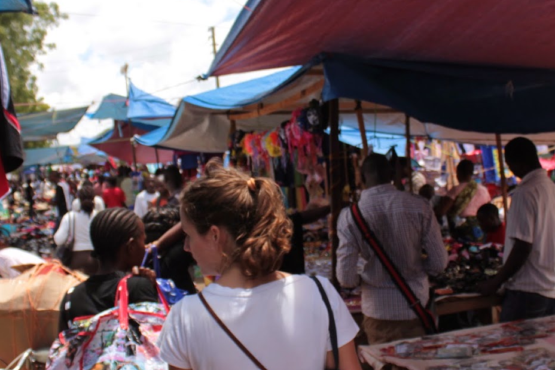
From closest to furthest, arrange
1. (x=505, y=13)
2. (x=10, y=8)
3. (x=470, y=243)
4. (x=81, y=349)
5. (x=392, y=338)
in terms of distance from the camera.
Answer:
1. (x=81, y=349)
2. (x=10, y=8)
3. (x=505, y=13)
4. (x=392, y=338)
5. (x=470, y=243)

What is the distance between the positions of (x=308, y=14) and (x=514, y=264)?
7.28ft

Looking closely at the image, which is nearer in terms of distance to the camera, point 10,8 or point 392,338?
point 10,8

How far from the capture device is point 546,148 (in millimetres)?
11935

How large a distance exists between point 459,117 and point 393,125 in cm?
405

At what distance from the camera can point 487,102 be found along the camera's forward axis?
4.60 m

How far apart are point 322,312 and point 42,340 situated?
8.76 ft

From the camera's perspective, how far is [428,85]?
14.0 feet

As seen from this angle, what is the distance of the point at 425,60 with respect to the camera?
14.2 ft

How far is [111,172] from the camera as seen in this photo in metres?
19.7

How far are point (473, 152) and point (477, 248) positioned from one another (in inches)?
358

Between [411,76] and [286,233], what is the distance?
2.93 metres

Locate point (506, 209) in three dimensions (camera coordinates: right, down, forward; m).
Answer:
(2.47, 0.26, 6.14)

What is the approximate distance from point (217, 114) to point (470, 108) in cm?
365

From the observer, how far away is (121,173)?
13798 millimetres

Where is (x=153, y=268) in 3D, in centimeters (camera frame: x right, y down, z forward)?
(-84, 57, 399)

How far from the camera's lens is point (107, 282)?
2640 millimetres

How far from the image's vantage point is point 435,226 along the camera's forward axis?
12.4 ft

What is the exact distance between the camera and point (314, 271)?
5702 mm

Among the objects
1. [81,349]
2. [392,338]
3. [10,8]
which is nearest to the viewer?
[81,349]

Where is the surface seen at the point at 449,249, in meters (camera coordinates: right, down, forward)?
(1.74, 0.65, 5.80)

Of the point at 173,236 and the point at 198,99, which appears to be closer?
the point at 173,236

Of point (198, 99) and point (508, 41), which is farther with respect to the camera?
point (198, 99)
